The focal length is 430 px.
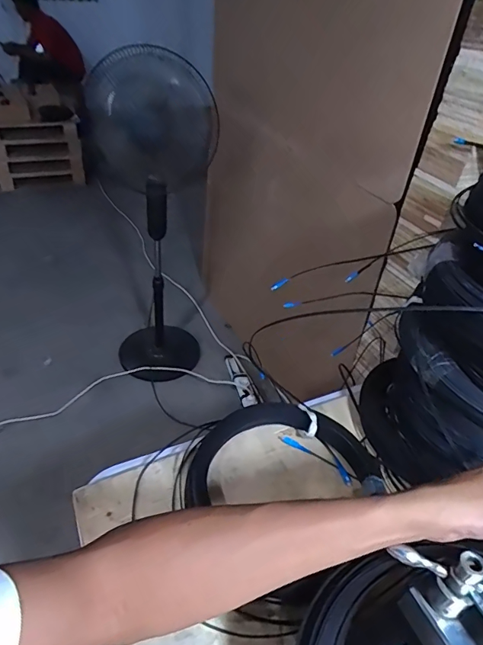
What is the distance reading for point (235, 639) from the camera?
52.8 centimetres

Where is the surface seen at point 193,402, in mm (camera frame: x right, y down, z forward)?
(-200, 335, 1815)

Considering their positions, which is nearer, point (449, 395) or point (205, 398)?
point (449, 395)

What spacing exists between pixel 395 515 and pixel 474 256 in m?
0.46

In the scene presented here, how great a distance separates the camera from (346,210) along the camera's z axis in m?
1.73

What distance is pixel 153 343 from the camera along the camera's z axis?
2.05m

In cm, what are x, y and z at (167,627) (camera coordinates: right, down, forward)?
(-5.3, 22.0, 31.1)

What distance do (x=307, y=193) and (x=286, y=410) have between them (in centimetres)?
124.2

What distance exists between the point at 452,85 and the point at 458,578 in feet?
3.03

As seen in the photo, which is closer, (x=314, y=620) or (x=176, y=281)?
(x=314, y=620)

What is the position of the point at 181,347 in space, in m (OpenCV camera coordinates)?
(-0.279, 0.116, 2.015)

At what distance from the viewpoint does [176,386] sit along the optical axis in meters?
1.89

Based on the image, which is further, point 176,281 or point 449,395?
point 176,281

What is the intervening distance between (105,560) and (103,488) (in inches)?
15.61

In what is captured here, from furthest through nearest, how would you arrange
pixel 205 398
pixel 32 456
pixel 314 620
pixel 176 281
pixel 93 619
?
1. pixel 176 281
2. pixel 205 398
3. pixel 32 456
4. pixel 314 620
5. pixel 93 619

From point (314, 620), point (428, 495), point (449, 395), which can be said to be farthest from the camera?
point (449, 395)

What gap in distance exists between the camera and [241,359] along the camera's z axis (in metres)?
2.12

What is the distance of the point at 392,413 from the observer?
2.474 ft

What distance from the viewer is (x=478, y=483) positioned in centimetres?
34.3

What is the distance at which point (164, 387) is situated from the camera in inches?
73.98

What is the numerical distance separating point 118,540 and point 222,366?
6.664ft

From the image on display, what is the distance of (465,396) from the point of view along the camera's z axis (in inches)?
23.87

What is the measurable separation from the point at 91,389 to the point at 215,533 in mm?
1627
